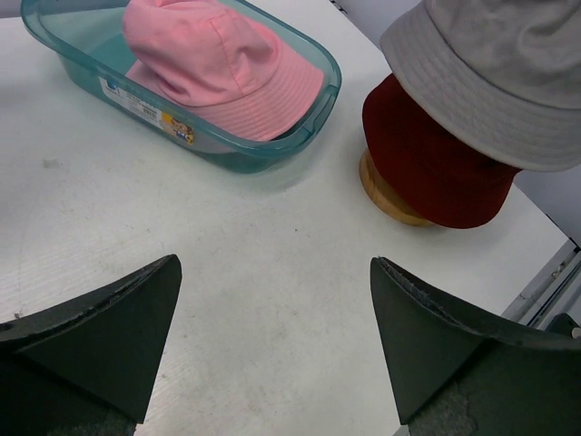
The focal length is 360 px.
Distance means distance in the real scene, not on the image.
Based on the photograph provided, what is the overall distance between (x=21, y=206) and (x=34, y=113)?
13.2 centimetres

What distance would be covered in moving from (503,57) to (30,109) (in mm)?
500

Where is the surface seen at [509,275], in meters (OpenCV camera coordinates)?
(0.316, 0.077, 0.506)

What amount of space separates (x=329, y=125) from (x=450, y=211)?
232 millimetres

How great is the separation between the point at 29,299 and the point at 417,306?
14.12 inches

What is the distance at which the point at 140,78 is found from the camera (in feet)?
1.361

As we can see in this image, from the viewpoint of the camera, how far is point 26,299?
1.060ft

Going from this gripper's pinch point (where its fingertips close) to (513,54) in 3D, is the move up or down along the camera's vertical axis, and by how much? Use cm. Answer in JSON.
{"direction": "up", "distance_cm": 14.6}

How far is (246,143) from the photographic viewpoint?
38.0cm

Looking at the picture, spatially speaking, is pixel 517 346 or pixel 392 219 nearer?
pixel 517 346

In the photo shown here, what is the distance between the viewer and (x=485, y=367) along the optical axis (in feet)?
0.206

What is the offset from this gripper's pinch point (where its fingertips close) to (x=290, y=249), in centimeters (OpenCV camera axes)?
(0.8, 1.5, 27.8)

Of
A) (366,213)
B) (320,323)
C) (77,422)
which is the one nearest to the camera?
(77,422)

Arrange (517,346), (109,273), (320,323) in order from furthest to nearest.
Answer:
1. (320,323)
2. (109,273)
3. (517,346)

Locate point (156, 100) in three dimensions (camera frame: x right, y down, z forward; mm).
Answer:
(-140, -129, 377)

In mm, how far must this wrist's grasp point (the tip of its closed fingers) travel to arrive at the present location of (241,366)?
236

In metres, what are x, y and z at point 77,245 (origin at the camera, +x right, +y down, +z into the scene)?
(-0.215, 0.024, 0.360)

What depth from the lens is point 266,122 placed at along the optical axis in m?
0.427

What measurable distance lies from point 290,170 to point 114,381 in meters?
0.413

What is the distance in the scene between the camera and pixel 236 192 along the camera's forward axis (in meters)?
0.446

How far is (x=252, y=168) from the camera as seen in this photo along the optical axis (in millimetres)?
453

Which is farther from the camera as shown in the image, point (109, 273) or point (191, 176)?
point (191, 176)

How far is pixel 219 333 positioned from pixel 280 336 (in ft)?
0.206

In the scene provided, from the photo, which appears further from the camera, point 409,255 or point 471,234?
point 471,234

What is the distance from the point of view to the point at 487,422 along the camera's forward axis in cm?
6.6

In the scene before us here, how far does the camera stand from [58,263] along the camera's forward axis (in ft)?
1.136

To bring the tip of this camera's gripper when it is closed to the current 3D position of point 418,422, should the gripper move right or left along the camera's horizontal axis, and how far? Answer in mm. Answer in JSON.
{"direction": "right", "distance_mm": 40}
